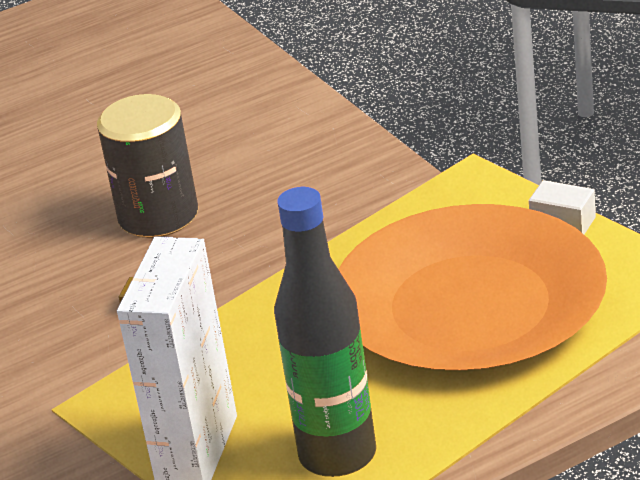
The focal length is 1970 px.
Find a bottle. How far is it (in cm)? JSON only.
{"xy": [321, 346], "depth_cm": 140.1}
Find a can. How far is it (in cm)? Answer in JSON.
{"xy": [148, 165], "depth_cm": 171.6}
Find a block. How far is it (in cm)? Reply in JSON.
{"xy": [565, 203], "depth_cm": 167.2}
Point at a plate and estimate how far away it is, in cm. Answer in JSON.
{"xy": [473, 286], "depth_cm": 163.7}
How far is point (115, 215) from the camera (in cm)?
180.1
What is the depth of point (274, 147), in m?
1.863
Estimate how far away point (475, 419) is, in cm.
150.6
